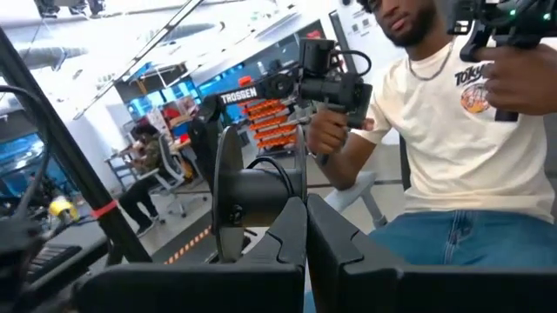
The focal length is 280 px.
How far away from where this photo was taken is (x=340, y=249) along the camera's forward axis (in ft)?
0.21

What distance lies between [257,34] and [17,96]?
5.10m

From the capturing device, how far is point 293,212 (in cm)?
8.6

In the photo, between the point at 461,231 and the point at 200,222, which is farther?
the point at 200,222

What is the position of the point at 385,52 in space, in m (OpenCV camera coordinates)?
(0.968, -0.984, 2.586)

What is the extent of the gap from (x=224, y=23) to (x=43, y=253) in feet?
16.52

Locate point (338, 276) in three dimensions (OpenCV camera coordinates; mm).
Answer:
(13, 27, 65)

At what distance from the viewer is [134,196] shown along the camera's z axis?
3537 millimetres

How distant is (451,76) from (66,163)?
35.00 inches

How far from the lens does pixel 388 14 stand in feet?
2.23

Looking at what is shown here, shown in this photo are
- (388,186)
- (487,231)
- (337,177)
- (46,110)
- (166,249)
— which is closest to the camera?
(46,110)

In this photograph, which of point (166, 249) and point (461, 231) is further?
point (166, 249)

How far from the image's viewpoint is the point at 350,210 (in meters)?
2.32

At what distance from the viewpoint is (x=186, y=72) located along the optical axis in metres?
5.26

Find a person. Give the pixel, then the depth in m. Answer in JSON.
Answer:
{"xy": [461, 130], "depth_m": 0.698}

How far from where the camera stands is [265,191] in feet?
0.43

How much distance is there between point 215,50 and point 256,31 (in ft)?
2.76

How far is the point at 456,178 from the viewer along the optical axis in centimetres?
74.0
